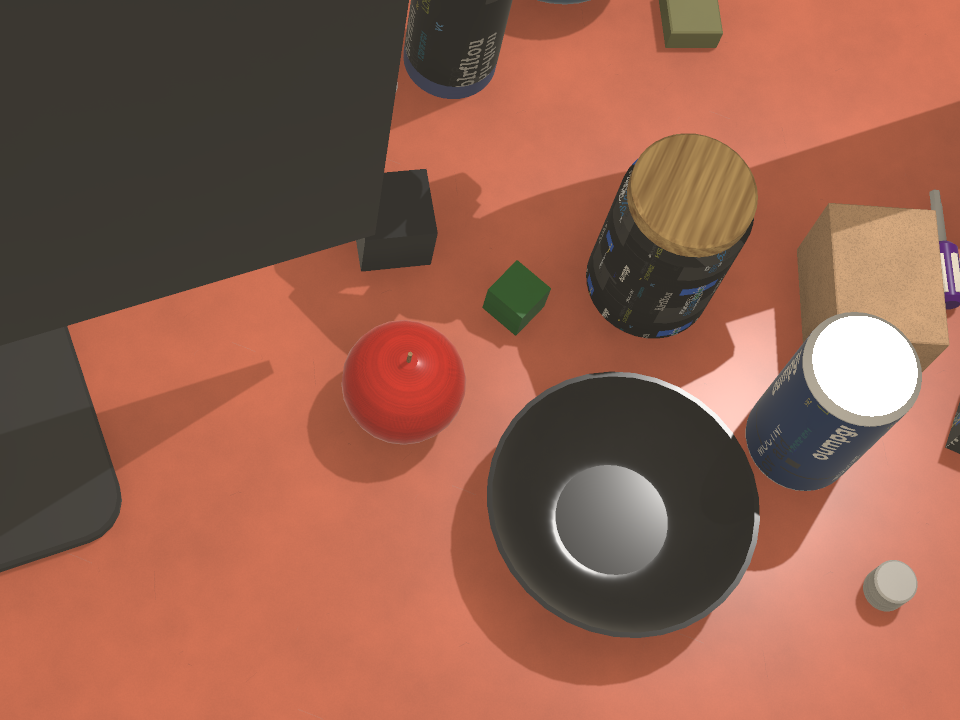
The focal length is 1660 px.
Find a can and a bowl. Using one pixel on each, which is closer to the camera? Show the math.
Can: at (833, 401), depth ≈ 87.9 cm
Bowl: at (623, 504), depth ≈ 96.8 cm
Comparison: 87.9 < 96.8
Closer to the camera: can
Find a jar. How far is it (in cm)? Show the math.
Pixel: (671, 235)
Opposite edges: (613, 201), (727, 269)
Size in pixels = √((727 - 613)² + (269 - 201)²) = 133 px
Actual size ≈ 7.4 cm
Distance = focal length × actual size / size in pixels = 1660 × 7.4 / 133 = 92.4 cm
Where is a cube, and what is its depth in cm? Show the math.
Pixel: (516, 297)
Opposite edges: (497, 320), (535, 275)
Size in pixels = √((535 - 497)² + (320 - 275)²) = 59 px
Actual size ≈ 3.6 cm
Distance = focal length × actual size / size in pixels = 1660 × 3.6 / 59 = 101.3 cm
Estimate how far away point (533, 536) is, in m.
0.949
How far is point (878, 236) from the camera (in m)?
0.985
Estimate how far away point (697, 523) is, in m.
0.964
